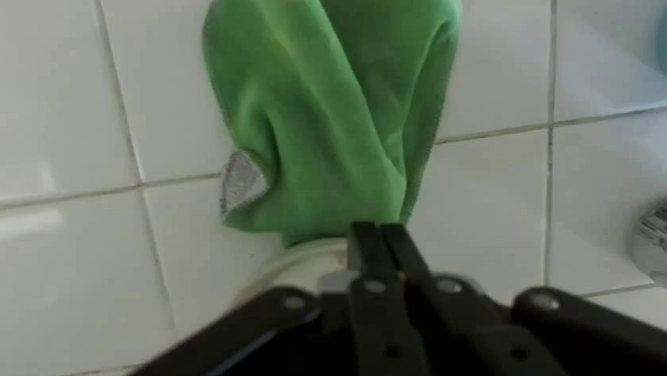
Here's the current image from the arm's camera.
[request] Could you check which is nearer to the camera, the green cloth at <333, 116> or the spot at <95, 331>?
[reply] The green cloth at <333, 116>.
[request] Estimate the distance from the camera to the spot at <384, 79>. Measure in mm.
[reply] 286 mm.
[request] What is the distance between the camera and the spot at <163, 222> in mm?
[reply] 311 mm.
[request] depth of the spot at <525, 83>
Measure in mm.
[reply] 317 mm.
[request] I'm checking: the spot at <248, 188> further than 220 mm from the camera? Write 1 for yes and 0 for no.
[reply] 1
